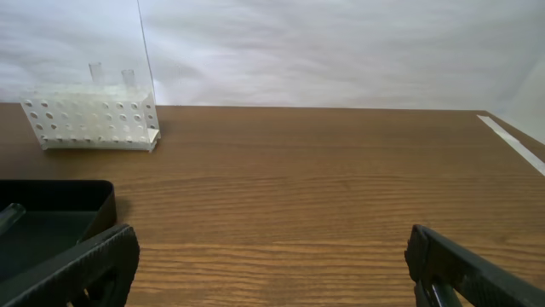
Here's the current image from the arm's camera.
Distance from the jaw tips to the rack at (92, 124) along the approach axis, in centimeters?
About 30.0 cm.
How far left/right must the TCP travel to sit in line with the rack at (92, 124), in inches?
11.9 in to the left or so.
